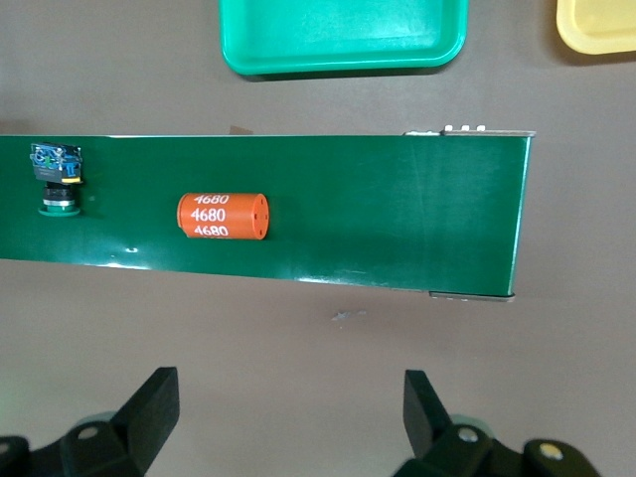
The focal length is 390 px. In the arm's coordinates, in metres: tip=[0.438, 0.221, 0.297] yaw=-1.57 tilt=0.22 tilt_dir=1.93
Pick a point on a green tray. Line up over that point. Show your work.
Green tray: at (268, 35)
Going straight down, the gripper lands at: (354, 255)
Offset right in the image ≈ -0.103 m
Offset up in the image ≈ 0.233 m
Image right, in the arm's axes = (cos(yaw), sin(yaw)) = (cos(-1.57), sin(-1.57)) = (0.001, -1.000)
Image up, in the arm's axes = (-sin(yaw), cos(yaw)) = (1.000, 0.001)
Move = offset right × image right + offset up × image up = -0.103 × (0.001, -1.000) + 0.233 × (1.000, 0.001) = (0.233, 0.103) m
Target = tip + move = (0.438, 0.221) + (0.233, 0.103) = (0.671, 0.324) m
Length of the move = √(0.233² + 0.103²) = 0.255 m
Lined up already (within 0.02 m)? 0.255 ≥ 0.02, so no
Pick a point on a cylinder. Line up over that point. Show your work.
Cylinder: at (209, 214)
Going straight down, the gripper lands at: (354, 255)
Offset right in the image ≈ -0.136 m
Offset up in the image ≈ 0.045 m
Image right, in the arm's axes = (cos(yaw), sin(yaw)) = (cos(-1.57), sin(-1.57)) = (0.001, -1.000)
Image up, in the arm's axes = (-sin(yaw), cos(yaw)) = (1.000, 0.001)
Move = offset right × image right + offset up × image up = -0.136 × (0.001, -1.000) + 0.045 × (1.000, 0.001) = (0.045, 0.136) m
Target = tip + move = (0.438, 0.221) + (0.045, 0.136) = (0.483, 0.357) m
Length of the move = √(0.045² + 0.136²) = 0.143 m
Lined up already (within 0.02 m)? 0.143 ≥ 0.02, so no
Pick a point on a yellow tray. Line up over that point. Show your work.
Yellow tray: at (594, 27)
Going straight down, the gripper lands at: (354, 255)
Offset right in the image ≈ 0.222 m
Offset up in the image ≈ 0.216 m
Image right, in the arm's axes = (cos(yaw), sin(yaw)) = (cos(-1.57), sin(-1.57)) = (0.001, -1.000)
Image up, in the arm's axes = (-sin(yaw), cos(yaw)) = (1.000, 0.001)
Move = offset right × image right + offset up × image up = 0.222 × (0.001, -1.000) + 0.216 × (1.000, 0.001) = (0.216, -0.222) m
Target = tip + move = (0.438, 0.221) + (0.216, -0.222) = (0.654, -0.001) m
Length of the move = √(0.216² + (-0.222)²) = 0.310 m
Lined up already (within 0.02 m)? 0.310 ≥ 0.02, so no
